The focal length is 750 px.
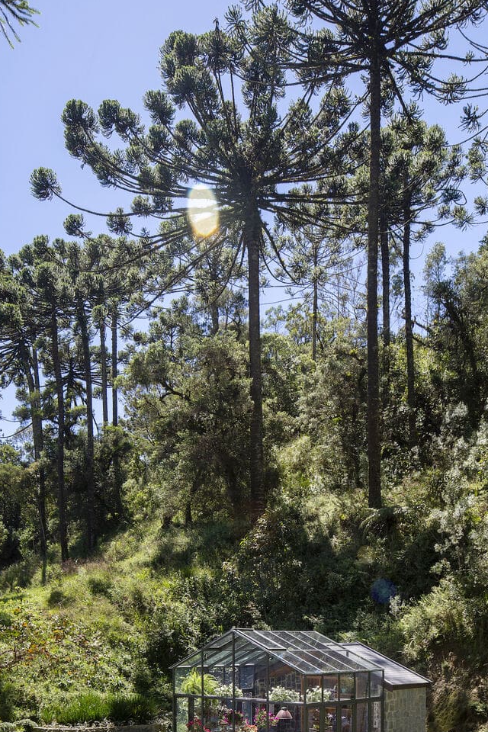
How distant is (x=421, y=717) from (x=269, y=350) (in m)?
20.0

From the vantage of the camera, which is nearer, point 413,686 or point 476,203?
point 413,686

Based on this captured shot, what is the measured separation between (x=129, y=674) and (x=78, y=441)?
2646cm

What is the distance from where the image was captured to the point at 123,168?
2318 cm

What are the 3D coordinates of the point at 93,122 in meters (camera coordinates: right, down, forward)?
(-4.53, -7.36, 23.12)

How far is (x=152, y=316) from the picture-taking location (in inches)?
1292

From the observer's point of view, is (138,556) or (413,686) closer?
(413,686)

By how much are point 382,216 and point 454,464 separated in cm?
1065

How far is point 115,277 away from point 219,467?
8.93m

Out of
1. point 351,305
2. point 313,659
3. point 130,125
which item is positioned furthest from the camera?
point 351,305

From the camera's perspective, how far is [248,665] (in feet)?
42.8

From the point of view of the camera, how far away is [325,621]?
57.9 feet

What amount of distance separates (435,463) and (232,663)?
893 centimetres

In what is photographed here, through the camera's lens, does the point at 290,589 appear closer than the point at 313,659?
No

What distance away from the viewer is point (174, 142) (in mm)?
22413

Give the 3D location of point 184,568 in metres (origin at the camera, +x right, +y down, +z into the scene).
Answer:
(-1.79, 6.08, 22.68)

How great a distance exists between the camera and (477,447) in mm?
17498

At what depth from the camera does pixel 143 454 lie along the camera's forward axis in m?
35.7

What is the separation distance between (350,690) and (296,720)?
112cm

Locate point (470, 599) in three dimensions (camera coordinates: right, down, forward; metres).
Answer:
(4.50, 4.63, 14.67)

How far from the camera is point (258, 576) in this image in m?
19.9

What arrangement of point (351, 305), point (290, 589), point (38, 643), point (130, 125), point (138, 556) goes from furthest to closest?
point (351, 305) > point (138, 556) > point (130, 125) > point (290, 589) > point (38, 643)

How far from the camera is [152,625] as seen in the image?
62.7 feet
